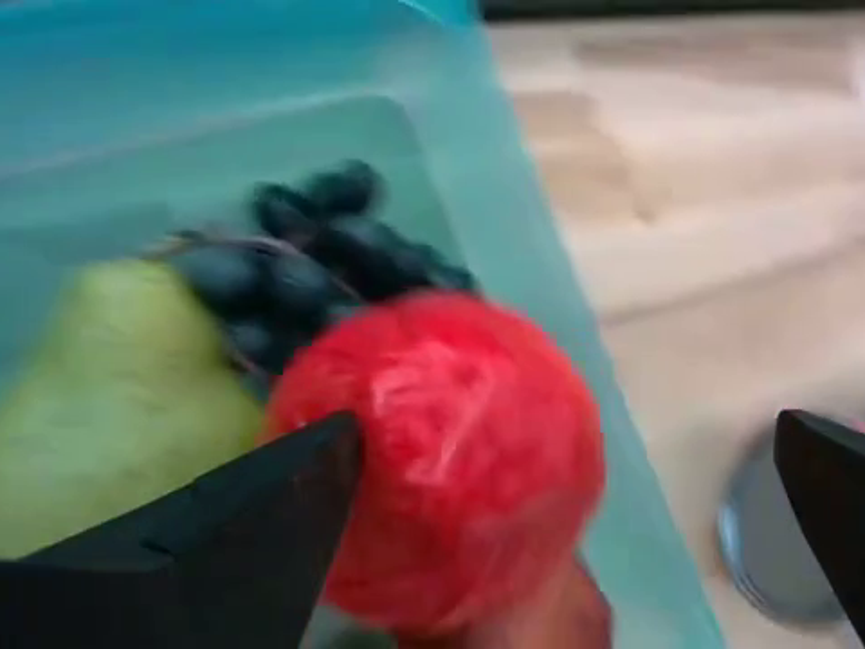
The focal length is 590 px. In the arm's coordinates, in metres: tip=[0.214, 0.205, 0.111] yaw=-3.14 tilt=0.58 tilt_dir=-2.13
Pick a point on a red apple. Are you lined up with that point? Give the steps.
Red apple: pixel (433, 458)
Going straight down, the gripper lands at: (536, 428)
Gap right in the picture ≈ -0.024 m
Gap up in the picture ≈ -0.006 m
Picture right, in the arm's axes = (cos(yaw), sin(yaw)) = (cos(-3.14), sin(-3.14)) = (-1.000, -0.002)
Picture up, in the arm's axes = (-sin(yaw), cos(yaw)) = (0.002, -1.000)
Move = gap right × picture right + gap up × picture up = -0.024 × (-1.000, -0.002) + (-0.006) × (0.002, -1.000) = (0.024, 0.006) m
Goal = tip + move = (0.214, 0.205) + (0.024, 0.006) = (0.238, 0.211) m
Length of the move = √(0.024² + 0.006²) = 0.025 m
Lined up (within 0.02 m)? 0.025 ≥ 0.02, so no
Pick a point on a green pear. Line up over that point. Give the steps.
Green pear: pixel (92, 424)
Going straight down, the gripper lands at: (536, 428)
Gap right in the picture ≈ -0.098 m
Gap up in the picture ≈ -0.001 m
Picture right, in the arm's axes = (cos(yaw), sin(yaw)) = (cos(-3.14), sin(-3.14)) = (-1.000, -0.002)
Picture up, in the arm's axes = (-sin(yaw), cos(yaw)) = (0.002, -1.000)
Move = gap right × picture right + gap up × picture up = -0.098 × (-1.000, -0.002) + (-0.001) × (0.002, -1.000) = (0.098, 0.001) m
Goal = tip + move = (0.214, 0.205) + (0.098, 0.001) = (0.312, 0.206) m
Length of the move = √(0.098² + 0.001²) = 0.098 m
Lined up already (within 0.02 m)? 0.098 ≥ 0.02, so no
